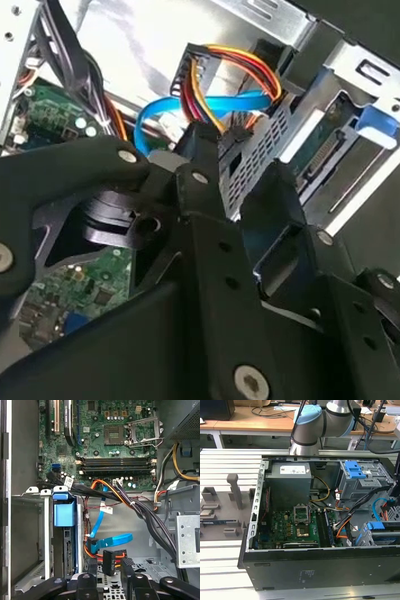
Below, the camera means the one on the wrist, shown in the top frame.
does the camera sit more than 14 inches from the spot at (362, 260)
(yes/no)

No.

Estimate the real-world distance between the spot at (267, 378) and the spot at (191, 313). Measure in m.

Estimated: 0.017 metres.

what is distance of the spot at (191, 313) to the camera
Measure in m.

About 0.076 metres.

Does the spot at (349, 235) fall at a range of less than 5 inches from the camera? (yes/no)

No.

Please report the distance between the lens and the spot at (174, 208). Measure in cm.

10.9 centimetres.

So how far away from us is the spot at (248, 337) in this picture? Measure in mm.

Looks like 71 millimetres.

